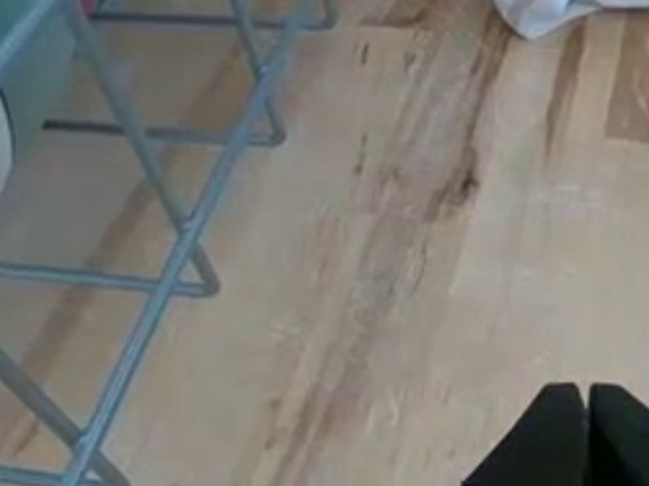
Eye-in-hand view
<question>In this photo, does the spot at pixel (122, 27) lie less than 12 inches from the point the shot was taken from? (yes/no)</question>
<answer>no</answer>
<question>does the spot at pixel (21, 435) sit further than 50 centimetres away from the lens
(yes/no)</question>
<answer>no</answer>
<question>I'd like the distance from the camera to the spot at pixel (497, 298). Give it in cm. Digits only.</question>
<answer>29.7</answer>
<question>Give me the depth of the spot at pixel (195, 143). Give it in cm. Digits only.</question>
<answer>38.0</answer>
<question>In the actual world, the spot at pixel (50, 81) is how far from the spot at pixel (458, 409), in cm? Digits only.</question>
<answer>16.3</answer>
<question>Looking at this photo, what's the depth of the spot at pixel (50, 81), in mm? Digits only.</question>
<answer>276</answer>
